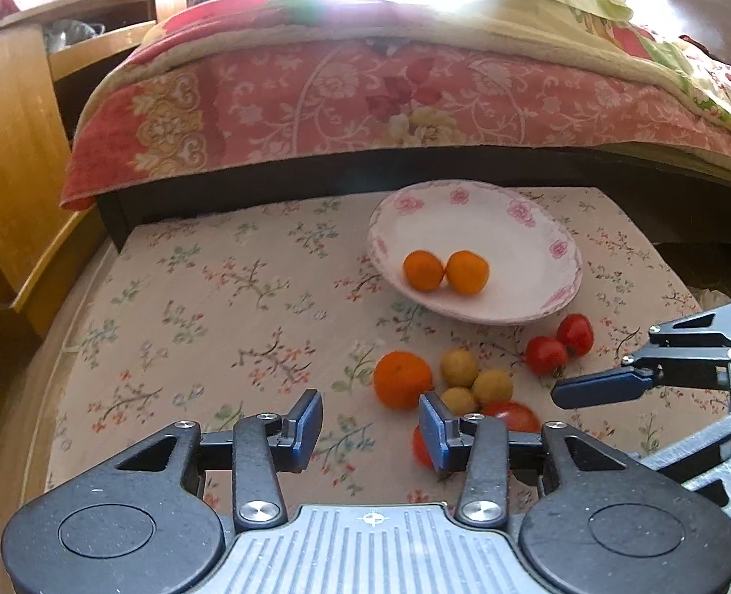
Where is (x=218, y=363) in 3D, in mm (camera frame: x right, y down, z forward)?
(-103, 46, 250)

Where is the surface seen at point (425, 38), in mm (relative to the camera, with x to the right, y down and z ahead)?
(58, -263, 314)

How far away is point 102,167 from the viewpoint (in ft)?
0.982

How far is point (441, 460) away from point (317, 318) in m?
0.193

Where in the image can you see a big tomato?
(513, 416)

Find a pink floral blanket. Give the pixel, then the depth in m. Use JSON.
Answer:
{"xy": [374, 98], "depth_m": 0.340}

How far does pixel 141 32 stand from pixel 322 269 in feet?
3.761

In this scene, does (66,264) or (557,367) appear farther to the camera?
(66,264)

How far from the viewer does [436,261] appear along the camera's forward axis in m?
0.280

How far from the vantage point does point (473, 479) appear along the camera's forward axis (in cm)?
6.7

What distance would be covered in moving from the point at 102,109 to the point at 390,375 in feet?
1.294

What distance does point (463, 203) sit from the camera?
0.358m

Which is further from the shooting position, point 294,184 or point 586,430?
point 294,184

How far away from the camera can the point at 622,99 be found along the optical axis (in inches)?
13.65

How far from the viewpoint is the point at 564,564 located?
38mm

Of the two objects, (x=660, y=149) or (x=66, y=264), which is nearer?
(x=660, y=149)

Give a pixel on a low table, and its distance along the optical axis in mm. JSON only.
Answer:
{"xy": [197, 300], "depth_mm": 292}

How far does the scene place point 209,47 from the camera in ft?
0.946

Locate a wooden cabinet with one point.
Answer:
[15, 148]

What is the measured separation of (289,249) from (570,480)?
308 millimetres

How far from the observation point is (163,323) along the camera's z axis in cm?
27.3
